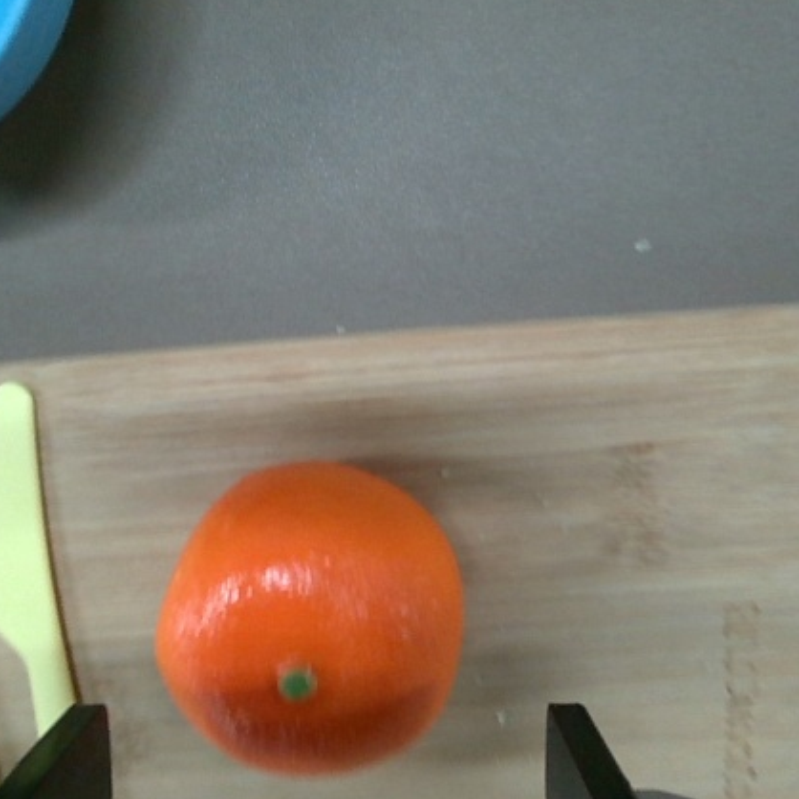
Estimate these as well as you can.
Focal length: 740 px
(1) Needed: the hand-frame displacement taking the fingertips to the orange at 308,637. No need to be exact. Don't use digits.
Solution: left four millimetres, up twenty-two millimetres, back nine millimetres
